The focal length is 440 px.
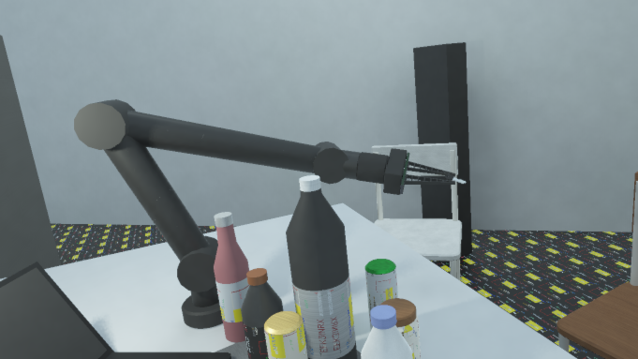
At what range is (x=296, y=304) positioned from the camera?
66.8cm

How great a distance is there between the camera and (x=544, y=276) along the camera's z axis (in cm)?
241.1

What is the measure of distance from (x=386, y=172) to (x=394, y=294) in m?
0.262

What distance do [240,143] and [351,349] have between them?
17.00 inches

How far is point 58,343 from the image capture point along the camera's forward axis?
741mm

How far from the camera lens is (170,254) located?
1.248 meters

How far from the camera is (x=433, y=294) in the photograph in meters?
0.879

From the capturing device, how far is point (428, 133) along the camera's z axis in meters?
2.761

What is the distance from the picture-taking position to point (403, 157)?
0.938 metres

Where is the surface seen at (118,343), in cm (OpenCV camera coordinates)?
(-37.2, 30.5, 85.8)

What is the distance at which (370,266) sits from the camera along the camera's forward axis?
73.8 cm

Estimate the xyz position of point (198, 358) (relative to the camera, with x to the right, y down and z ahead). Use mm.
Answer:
(-199, 298, 758)

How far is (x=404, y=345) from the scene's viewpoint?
513 millimetres

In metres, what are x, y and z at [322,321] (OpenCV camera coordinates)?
(0.007, 0.208, 0.648)
